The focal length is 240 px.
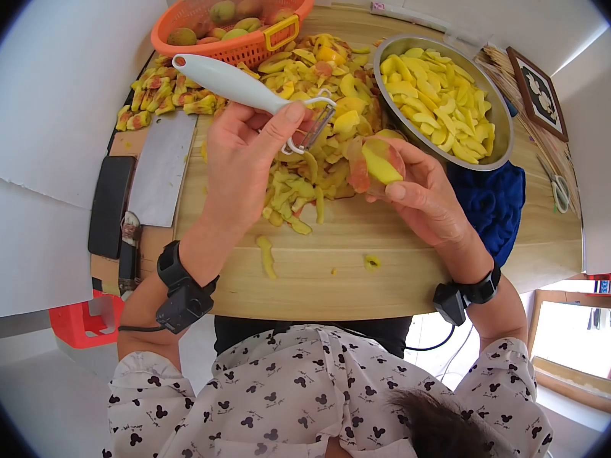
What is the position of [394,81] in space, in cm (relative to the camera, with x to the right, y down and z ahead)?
(12.0, -20.1, 25.7)

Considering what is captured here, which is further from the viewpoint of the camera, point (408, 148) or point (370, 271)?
point (370, 271)

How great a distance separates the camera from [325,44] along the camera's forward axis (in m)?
0.243

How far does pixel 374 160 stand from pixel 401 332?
1.506 ft

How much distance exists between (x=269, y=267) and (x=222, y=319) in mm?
303

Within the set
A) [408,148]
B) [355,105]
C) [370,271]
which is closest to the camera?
[408,148]

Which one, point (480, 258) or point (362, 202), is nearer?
point (480, 258)

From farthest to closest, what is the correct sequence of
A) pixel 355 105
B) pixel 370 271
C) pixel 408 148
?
pixel 370 271
pixel 355 105
pixel 408 148

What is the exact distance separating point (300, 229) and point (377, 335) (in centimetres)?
32.4

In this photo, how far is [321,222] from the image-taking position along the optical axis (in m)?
0.291

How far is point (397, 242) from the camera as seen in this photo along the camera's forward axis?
11.33 inches

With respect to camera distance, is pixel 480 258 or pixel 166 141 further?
pixel 166 141

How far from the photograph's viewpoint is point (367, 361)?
0.911 feet

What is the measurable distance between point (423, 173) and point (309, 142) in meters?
0.123

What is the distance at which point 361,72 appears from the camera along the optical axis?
0.265m

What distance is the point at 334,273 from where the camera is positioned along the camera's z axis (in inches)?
11.24

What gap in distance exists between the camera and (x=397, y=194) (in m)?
0.185

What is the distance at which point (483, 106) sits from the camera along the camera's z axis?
0.254 m

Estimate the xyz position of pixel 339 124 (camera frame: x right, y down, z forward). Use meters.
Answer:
(0.039, -0.121, 0.252)

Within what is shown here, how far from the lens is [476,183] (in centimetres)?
27.8

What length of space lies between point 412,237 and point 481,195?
0.397 feet

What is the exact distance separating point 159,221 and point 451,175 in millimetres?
424

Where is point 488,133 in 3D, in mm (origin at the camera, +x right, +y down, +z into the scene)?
(283, -147, 258)
